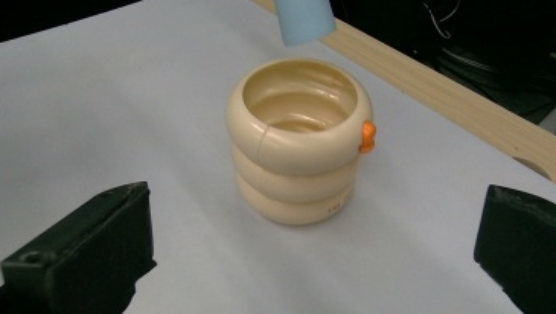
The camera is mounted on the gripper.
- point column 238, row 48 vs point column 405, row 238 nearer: point column 405, row 238
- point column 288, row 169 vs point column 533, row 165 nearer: point column 288, row 169
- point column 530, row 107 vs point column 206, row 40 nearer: point column 206, row 40
